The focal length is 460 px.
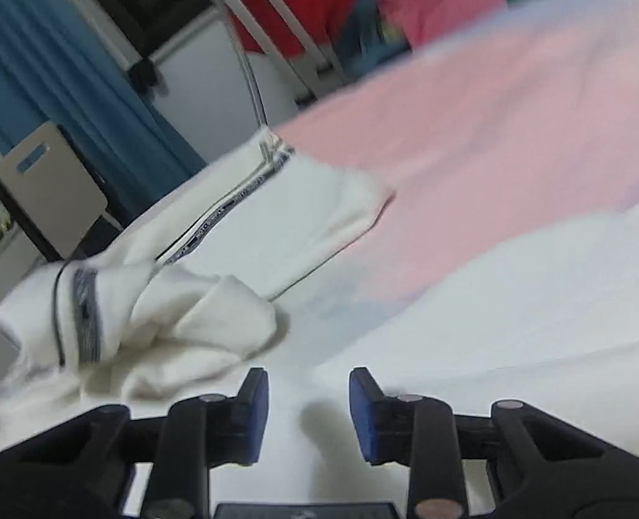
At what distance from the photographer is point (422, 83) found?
17.81 inches

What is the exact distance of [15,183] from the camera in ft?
3.760

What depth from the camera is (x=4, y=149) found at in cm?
178.2

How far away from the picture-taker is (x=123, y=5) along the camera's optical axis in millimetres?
1602

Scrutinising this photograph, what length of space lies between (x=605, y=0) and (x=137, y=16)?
71.71 inches

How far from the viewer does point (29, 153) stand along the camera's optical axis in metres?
1.214

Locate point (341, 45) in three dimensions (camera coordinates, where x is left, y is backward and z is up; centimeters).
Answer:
(-7.2, -136.4, 68.8)

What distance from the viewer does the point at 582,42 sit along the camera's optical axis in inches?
13.48

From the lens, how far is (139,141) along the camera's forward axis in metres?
1.786

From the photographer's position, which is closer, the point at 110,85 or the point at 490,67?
the point at 490,67

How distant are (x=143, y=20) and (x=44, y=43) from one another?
0.433 m

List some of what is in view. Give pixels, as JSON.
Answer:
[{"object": "white cloth", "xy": [545, 330]}]

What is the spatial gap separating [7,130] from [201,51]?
1.020 meters

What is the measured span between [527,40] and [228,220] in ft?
1.235

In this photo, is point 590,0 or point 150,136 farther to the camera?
point 150,136

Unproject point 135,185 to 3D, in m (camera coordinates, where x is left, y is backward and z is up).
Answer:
(0.811, -1.908, 0.336)

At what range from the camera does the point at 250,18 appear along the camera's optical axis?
1044 millimetres

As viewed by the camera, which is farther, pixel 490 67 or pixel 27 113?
pixel 27 113
